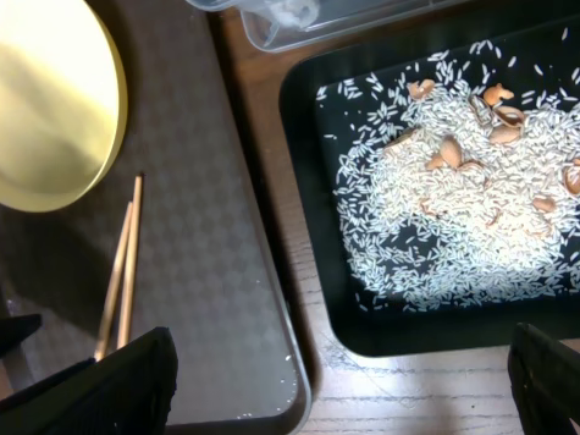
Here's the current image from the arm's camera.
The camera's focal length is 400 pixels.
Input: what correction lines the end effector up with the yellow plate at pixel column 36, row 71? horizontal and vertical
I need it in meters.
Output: left: 0.242 meters and up: 0.046 meters
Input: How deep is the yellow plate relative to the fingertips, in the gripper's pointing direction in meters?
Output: 0.262 meters
